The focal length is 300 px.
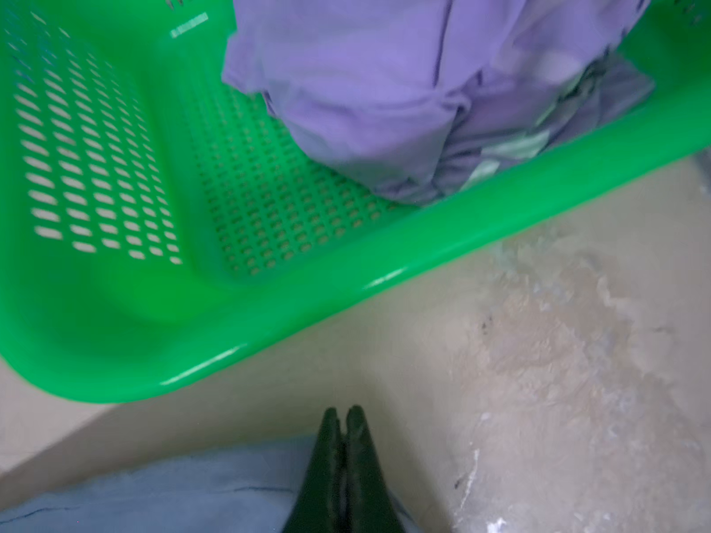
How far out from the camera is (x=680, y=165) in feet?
0.591

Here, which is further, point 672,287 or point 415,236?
point 672,287

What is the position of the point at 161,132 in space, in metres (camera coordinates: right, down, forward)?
(-0.131, -0.085, 0.194)

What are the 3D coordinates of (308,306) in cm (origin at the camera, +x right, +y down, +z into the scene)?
(-1.3, 1.0, 8.3)

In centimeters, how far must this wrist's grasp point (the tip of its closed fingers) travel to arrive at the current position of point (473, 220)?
7.3

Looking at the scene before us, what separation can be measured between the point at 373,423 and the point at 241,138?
0.184 m

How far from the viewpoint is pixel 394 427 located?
0.547 feet

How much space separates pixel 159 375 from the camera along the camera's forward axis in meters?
0.082

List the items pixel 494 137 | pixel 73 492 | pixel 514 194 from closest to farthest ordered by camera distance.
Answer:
1. pixel 514 194
2. pixel 494 137
3. pixel 73 492

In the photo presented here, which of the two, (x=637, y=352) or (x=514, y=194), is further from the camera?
(x=637, y=352)

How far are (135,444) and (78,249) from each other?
122 millimetres

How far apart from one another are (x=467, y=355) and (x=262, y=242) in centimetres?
13.5

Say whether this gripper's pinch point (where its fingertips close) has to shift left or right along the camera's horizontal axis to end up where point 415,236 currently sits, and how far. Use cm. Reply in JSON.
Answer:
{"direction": "right", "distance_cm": 2.2}

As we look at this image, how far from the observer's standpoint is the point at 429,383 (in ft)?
0.556

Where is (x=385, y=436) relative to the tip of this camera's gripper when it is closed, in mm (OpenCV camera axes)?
(22, 38, 72)

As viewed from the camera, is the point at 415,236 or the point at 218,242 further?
the point at 218,242

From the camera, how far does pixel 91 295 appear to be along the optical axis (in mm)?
110

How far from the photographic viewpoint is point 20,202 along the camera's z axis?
4.09 inches

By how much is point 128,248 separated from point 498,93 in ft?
0.633

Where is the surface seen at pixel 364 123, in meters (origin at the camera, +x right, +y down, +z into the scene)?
(0.004, -0.068, 0.152)

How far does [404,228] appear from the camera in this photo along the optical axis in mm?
86

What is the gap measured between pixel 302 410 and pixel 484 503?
0.104m

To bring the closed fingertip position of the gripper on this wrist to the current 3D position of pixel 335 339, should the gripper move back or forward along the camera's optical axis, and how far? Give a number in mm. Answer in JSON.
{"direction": "forward", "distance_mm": 81}

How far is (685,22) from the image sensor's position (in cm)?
17.2

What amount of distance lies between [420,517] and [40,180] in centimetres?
22.7

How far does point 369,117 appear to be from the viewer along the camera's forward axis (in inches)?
5.95

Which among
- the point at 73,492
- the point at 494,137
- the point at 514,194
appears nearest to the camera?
the point at 514,194
